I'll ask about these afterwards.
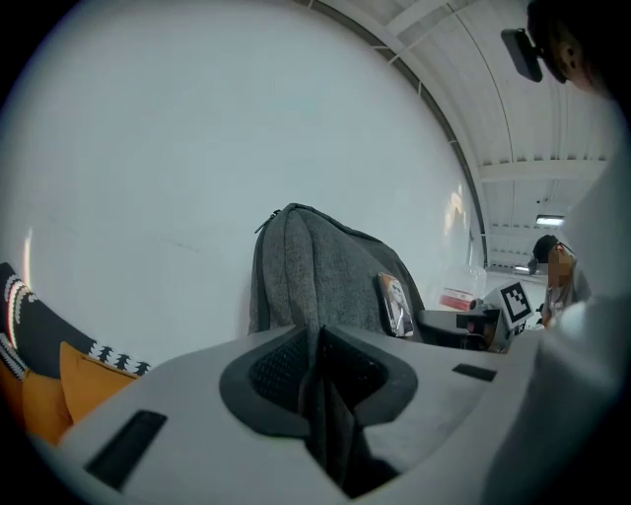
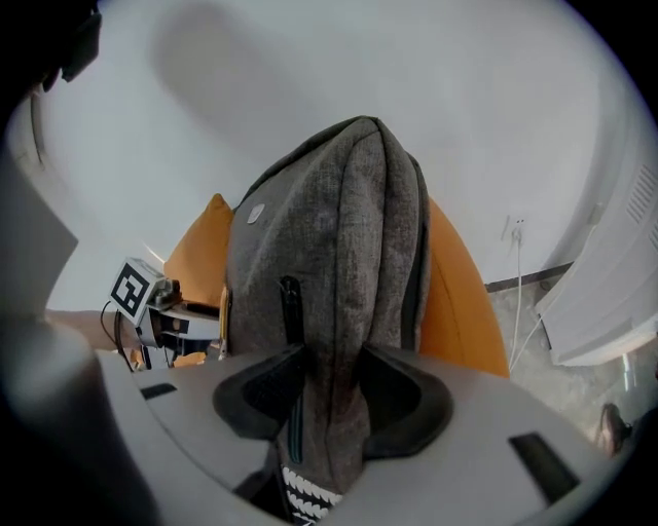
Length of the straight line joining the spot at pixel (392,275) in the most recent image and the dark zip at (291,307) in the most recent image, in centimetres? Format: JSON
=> {"value_cm": 7.6}
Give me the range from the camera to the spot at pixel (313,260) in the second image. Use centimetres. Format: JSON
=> {"value_cm": 10.7}
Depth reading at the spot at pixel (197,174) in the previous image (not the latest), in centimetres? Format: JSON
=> {"value_cm": 26.3}
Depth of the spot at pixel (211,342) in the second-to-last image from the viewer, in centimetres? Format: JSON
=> {"value_cm": 30.5}
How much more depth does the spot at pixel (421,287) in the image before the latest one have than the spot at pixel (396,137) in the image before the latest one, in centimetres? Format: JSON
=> {"value_cm": 18.7}
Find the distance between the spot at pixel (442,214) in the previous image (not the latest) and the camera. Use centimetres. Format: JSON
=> {"value_cm": 85.0}
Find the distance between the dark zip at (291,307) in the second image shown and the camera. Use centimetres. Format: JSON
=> {"value_cm": 10.7}
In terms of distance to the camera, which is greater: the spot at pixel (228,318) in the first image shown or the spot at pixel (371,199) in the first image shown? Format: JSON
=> {"value": "spot at pixel (371,199) in the first image shown"}
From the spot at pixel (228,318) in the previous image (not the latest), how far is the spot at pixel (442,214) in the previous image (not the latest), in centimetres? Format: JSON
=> {"value_cm": 130.5}
